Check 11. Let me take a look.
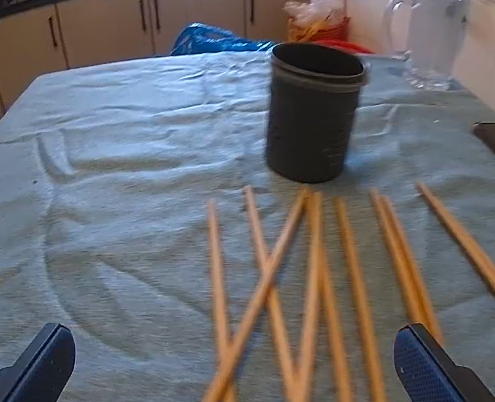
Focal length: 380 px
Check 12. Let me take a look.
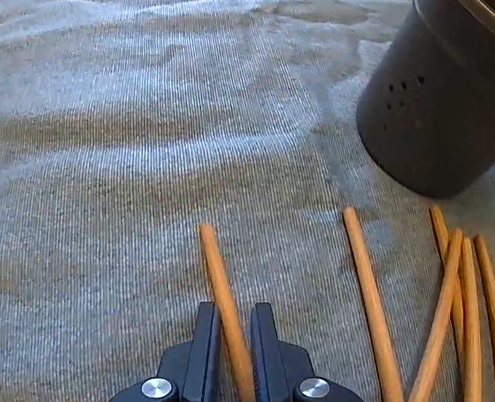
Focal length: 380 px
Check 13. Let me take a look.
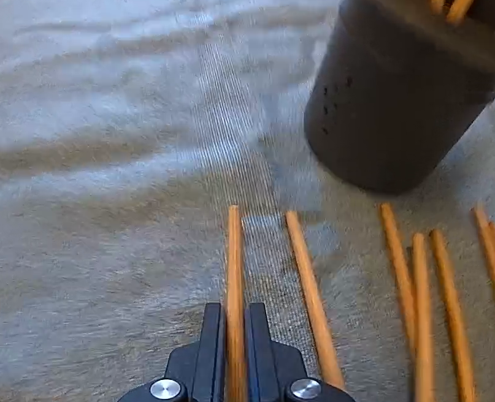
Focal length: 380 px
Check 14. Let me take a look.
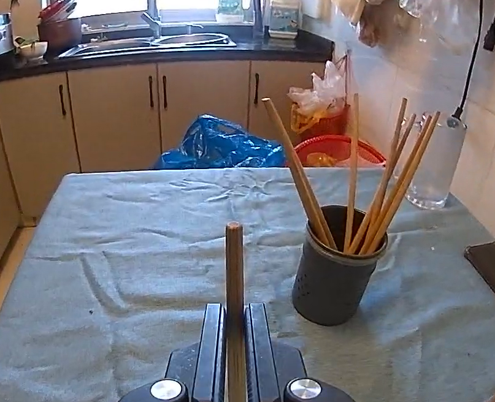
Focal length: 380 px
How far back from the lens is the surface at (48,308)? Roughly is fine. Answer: 358 millimetres
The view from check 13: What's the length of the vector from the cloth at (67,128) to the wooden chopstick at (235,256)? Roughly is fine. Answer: 114 millimetres
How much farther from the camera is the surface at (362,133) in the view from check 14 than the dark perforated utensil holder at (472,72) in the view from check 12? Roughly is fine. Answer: 1155 millimetres
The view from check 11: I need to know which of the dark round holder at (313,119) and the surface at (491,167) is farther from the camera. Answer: the surface at (491,167)
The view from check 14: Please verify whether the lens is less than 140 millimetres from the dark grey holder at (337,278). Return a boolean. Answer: false
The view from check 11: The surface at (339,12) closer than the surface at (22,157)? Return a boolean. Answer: false
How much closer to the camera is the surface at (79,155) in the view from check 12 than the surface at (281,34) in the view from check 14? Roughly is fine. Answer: 1620 millimetres
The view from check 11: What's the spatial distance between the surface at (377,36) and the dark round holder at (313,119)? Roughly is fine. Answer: 945 millimetres
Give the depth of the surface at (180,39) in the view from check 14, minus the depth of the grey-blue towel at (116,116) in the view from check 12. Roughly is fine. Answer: 1401 millimetres
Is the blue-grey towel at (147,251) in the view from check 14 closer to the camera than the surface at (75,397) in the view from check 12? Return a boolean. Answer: false
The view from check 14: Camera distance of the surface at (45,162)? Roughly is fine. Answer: 1488 millimetres
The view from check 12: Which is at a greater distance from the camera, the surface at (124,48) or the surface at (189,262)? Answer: the surface at (124,48)
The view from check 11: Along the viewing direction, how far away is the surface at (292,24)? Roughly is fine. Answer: 1219 millimetres
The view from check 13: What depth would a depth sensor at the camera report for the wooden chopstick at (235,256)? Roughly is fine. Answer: 146 millimetres
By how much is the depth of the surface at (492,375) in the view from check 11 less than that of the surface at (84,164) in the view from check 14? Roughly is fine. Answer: 1347 millimetres
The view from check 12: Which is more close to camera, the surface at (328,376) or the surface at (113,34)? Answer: the surface at (328,376)
